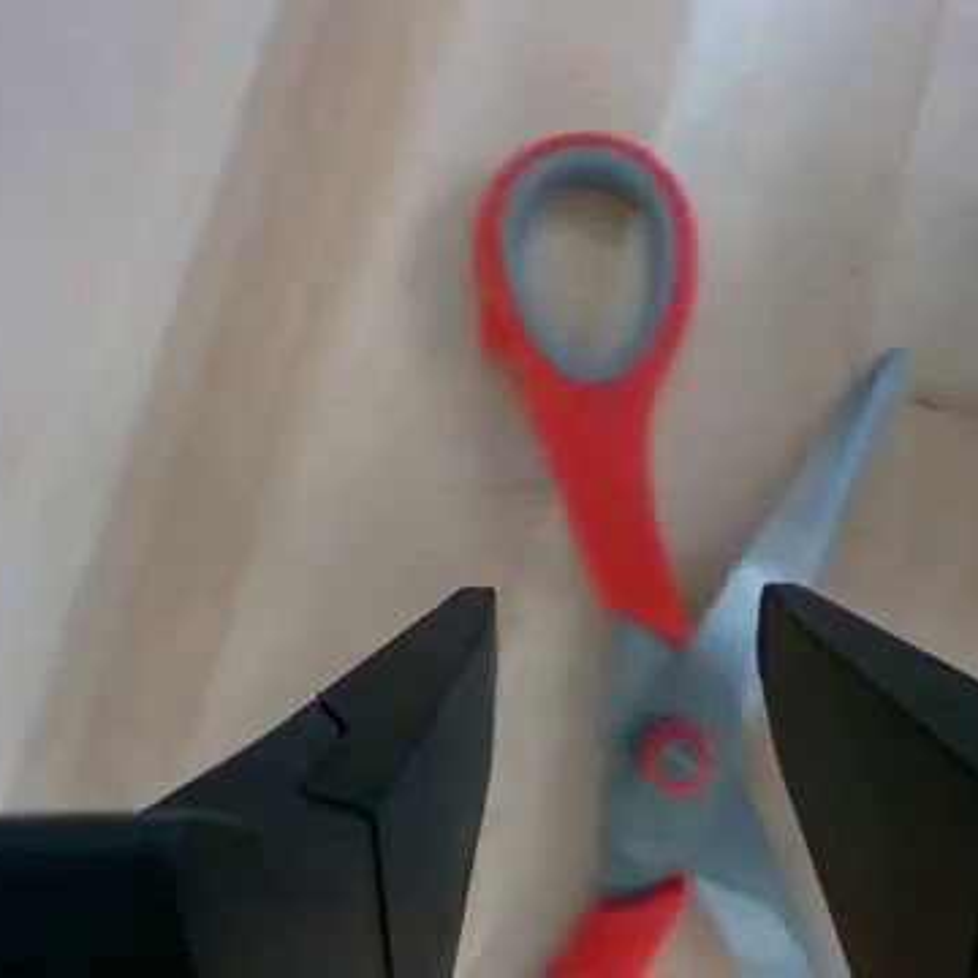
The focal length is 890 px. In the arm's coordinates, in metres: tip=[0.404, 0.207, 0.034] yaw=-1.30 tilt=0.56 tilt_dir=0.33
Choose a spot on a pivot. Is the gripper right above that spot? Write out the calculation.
Pivot: pixel (669, 762)
Going straight down, the gripper lands at: (635, 643)
Error right in the picture ≈ 0.005 m
Error up in the picture ≈ -0.019 m
Picture right, in the arm's axes = (cos(yaw), sin(yaw)) = (cos(-1.30), sin(-1.30)) = (0.267, -0.964)
Picture up, in the arm's axes = (-sin(yaw), cos(yaw)) = (0.964, 0.267)
Move = error right × picture right + error up × picture up = 0.005 × (0.267, -0.964) + (-0.019) × (0.964, 0.267) = (-0.017, -0.010) m
New position = tip + move = (0.404, 0.207) + (-0.017, -0.010) = (0.387, 0.197) m
Length of the move = √((-0.017)² + (-0.010)²) = 0.01972 m
Lined up (within 0.02 m)? 0.01972 < 0.02, so yes
